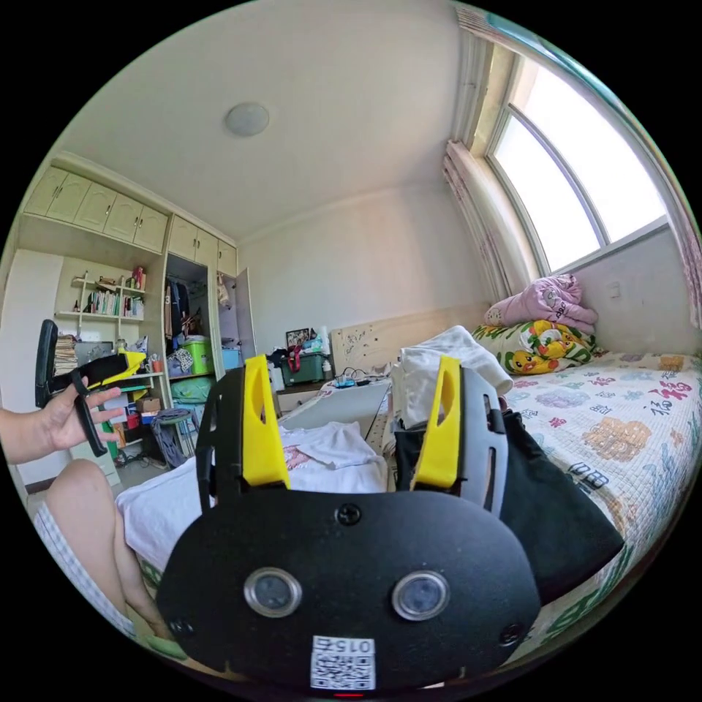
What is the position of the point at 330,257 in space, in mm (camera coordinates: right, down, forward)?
(-632, -2789, 5296)

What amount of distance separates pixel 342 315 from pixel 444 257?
317.9 cm

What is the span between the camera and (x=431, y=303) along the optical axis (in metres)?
4.944

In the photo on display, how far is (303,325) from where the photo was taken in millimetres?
5313

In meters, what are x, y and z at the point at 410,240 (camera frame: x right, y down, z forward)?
(1.540, -3.180, 4.977)

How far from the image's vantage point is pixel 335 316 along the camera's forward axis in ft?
17.274

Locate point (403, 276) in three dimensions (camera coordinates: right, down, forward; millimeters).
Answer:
(1282, -2114, 5038)

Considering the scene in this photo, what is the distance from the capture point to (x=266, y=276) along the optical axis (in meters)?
5.584

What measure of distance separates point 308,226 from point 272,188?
5.908 feet

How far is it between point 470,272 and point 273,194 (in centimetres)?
533.4

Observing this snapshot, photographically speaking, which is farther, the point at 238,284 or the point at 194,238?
the point at 238,284

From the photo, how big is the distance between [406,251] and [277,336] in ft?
13.805

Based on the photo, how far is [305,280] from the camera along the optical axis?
17.710 ft

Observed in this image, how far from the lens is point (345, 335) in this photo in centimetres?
517.3

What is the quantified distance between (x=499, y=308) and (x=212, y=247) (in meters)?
7.446

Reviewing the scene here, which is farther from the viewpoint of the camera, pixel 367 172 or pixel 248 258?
pixel 248 258

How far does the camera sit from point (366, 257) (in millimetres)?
5160

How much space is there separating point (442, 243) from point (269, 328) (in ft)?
17.635

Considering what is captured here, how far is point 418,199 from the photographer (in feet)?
15.956

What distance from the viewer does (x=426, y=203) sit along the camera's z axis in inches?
190.05
